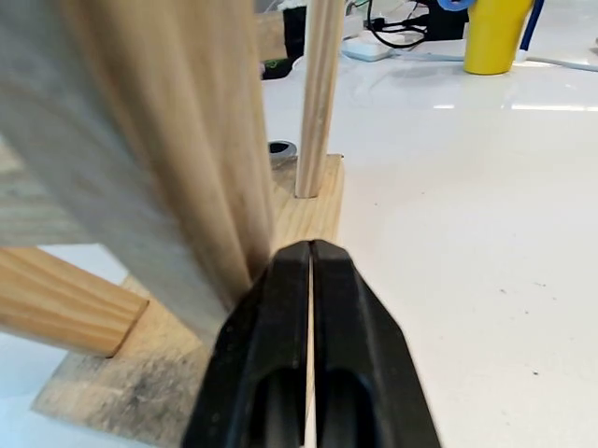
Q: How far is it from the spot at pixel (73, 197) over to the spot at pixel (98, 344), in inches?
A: 4.1 in
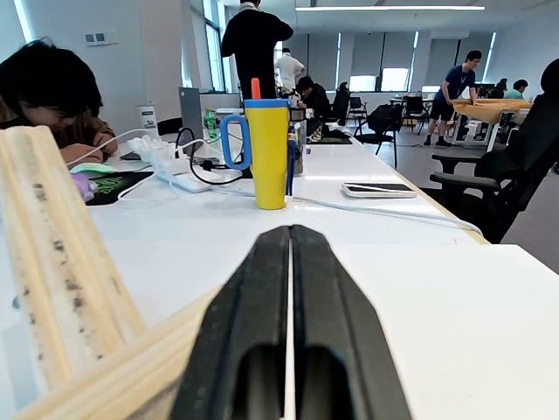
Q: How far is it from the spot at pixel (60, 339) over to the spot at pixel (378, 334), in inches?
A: 7.2 in
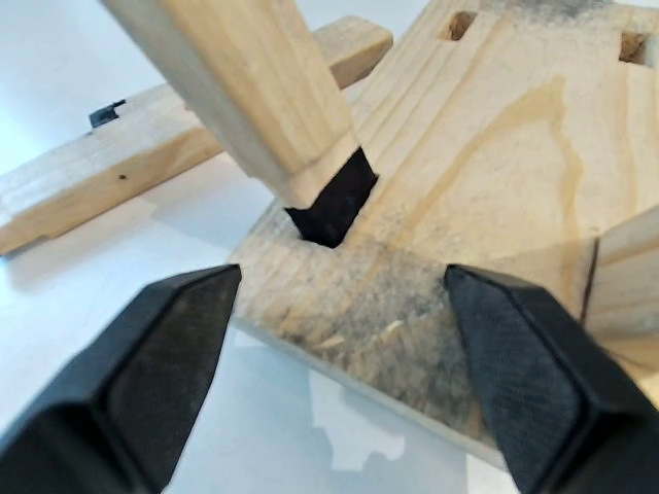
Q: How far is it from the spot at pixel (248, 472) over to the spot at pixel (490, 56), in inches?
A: 7.9 in
